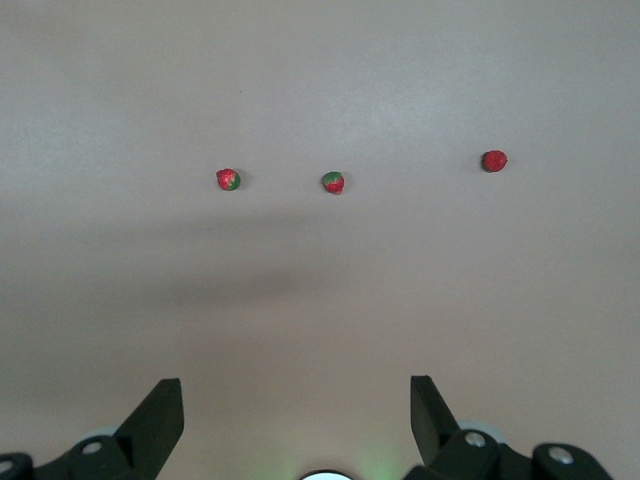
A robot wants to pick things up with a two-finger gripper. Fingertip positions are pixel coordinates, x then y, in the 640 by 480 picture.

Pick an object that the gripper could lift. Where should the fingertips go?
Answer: [[316, 182], [349, 182]]

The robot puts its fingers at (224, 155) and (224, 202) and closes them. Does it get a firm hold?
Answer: Yes

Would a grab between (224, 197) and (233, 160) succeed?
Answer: Yes

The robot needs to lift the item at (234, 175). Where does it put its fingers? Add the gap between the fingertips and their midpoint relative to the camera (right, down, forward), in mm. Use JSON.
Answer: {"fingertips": [[224, 162], [234, 196]], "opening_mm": 54, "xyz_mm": [-144, -96, 598]}

